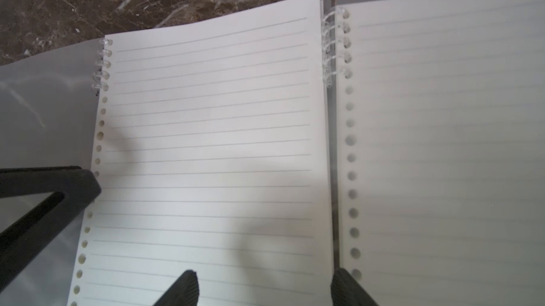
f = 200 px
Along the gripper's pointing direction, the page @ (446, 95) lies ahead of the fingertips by 2.0 inches.
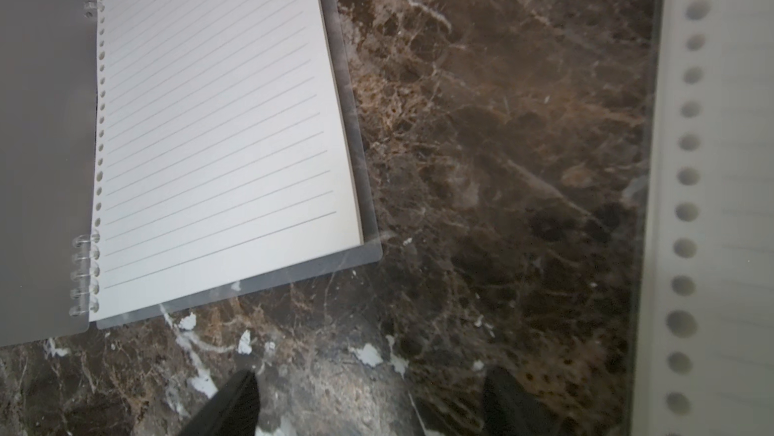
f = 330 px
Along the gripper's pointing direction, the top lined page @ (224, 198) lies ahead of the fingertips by 3.5 inches.
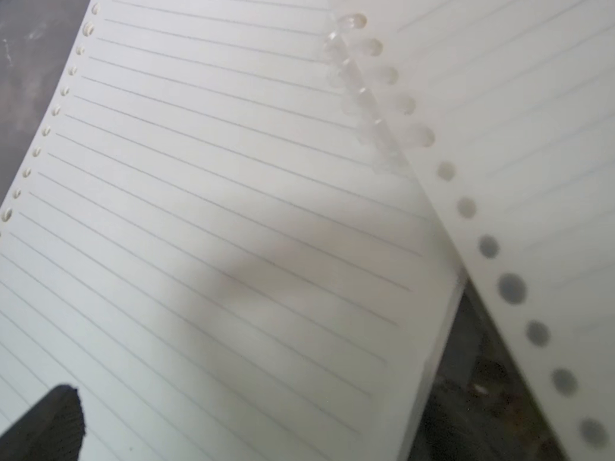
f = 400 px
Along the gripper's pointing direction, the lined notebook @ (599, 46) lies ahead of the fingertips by 1.7 inches.
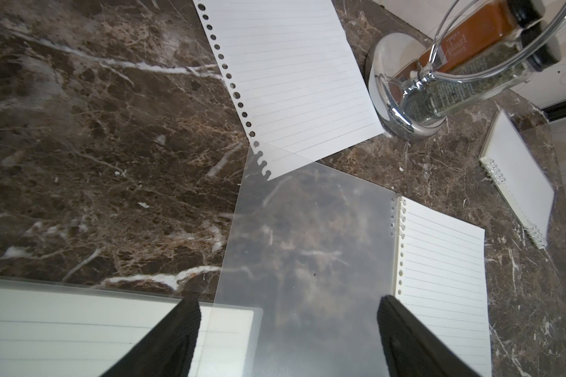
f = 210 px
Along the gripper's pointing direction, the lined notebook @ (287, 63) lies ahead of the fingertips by 8.0 inches.
